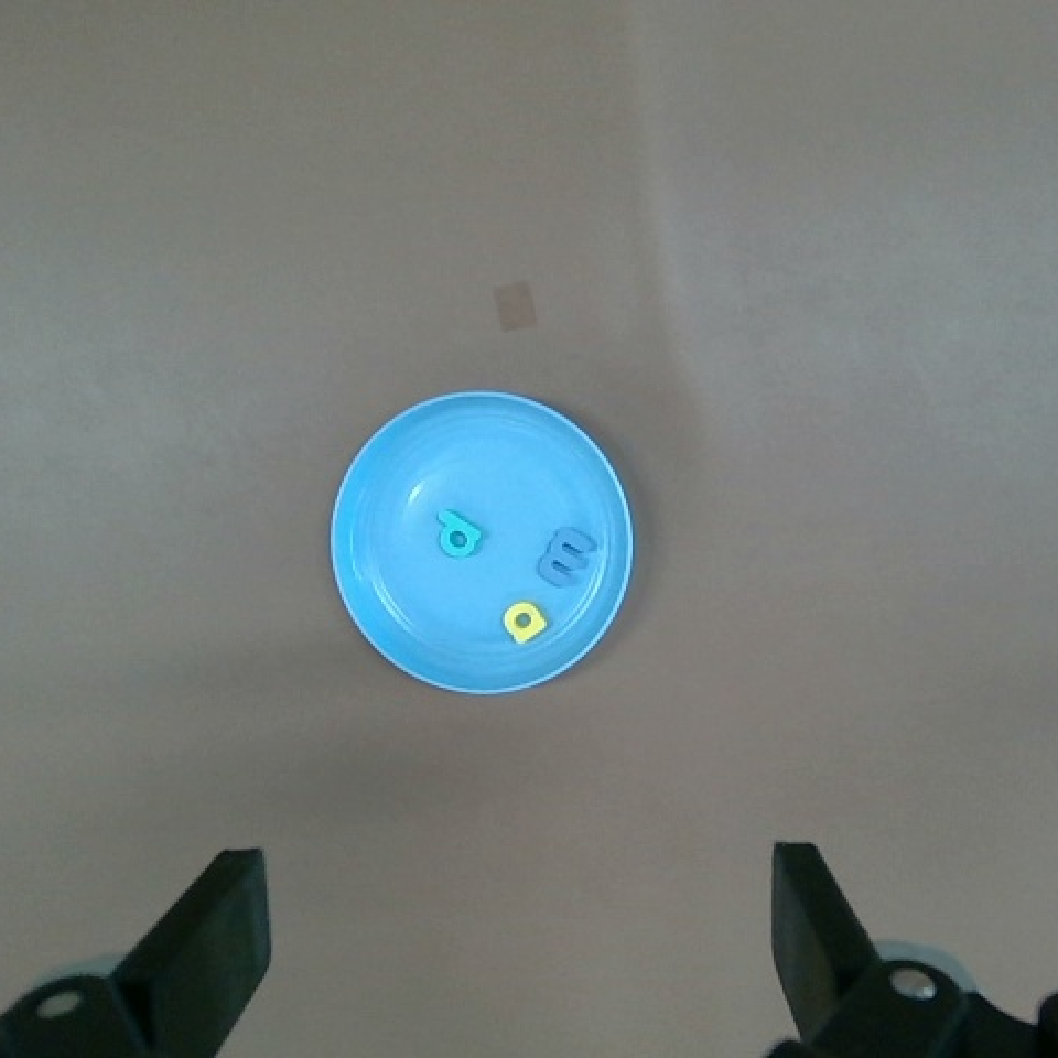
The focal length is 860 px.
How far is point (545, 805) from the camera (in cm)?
59.5
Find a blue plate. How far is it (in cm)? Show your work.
Pixel: (479, 523)
Endpoints: (331, 543), (631, 543)
Span in the image = 631 − 331 = 300 px
Actual span ≈ 19.6 cm
Distance from the camera = focal length × actual span ÷ span in the image = 860 × 19.6 ÷ 300 = 56.2 cm
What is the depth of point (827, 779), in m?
0.585
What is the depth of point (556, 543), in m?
0.568
